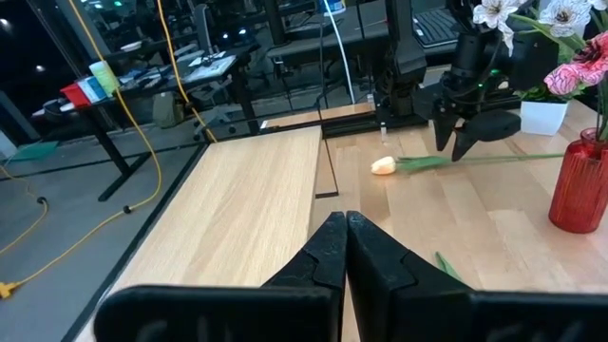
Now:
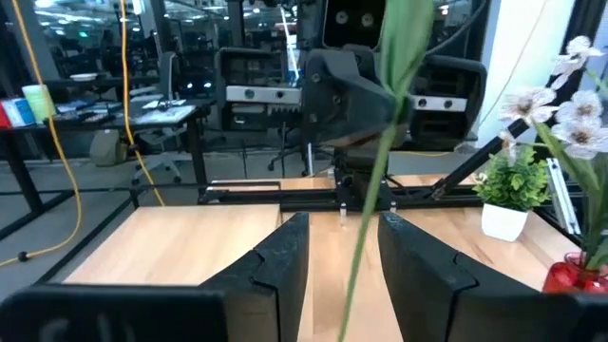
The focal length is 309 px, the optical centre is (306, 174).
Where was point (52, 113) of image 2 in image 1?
[117, 85]
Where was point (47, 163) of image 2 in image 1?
[121, 133]
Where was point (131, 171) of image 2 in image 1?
[191, 128]
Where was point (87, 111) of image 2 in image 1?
[144, 78]
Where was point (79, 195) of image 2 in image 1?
[155, 155]
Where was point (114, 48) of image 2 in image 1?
[149, 12]
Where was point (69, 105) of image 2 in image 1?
[128, 76]
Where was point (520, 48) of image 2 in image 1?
out of view
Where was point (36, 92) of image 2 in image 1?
[100, 68]
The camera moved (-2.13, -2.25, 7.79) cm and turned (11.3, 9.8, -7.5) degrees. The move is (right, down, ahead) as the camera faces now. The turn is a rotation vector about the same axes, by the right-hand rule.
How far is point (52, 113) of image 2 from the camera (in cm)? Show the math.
Match in image 1: (117, 85)
Lens distortion: small
Corrected for the turn = (117, 85) rotated by (-11.3, -9.8, 7.5) degrees = (58, 112)
Parallax in x = 58 - 52 = 6 px, too small to triangulate
Depth by eye: about 179.5 cm
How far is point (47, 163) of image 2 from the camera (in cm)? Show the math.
Match in image 1: (121, 133)
Lens distortion: small
Corrected for the turn = (121, 133) rotated by (-11.3, -9.8, 7.5) degrees = (48, 163)
Parallax in x = 48 - 47 = 1 px, too small to triangulate
Depth by eye: about 318.0 cm
